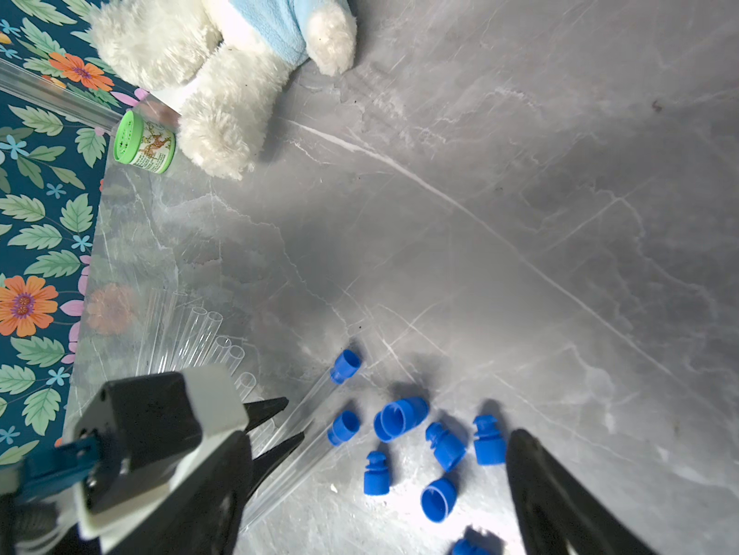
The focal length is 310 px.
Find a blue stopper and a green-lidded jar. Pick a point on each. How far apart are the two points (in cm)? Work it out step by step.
Blue stopper: pixel (449, 449), depth ≈ 16.3 cm
Green-lidded jar: pixel (144, 141), depth ≈ 42.1 cm
Offset in the image plane ≈ 42.9 cm
Depth offset = 42.1 − 16.3 = 25.8 cm
Distance = √(offset in the image plane² + depth offset²) = √(42.9² + 25.8²) = 50.1 cm
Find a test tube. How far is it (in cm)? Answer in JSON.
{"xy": [348, 363], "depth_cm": 20.9}
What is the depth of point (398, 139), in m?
0.227
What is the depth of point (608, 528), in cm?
6.1
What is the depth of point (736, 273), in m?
0.123
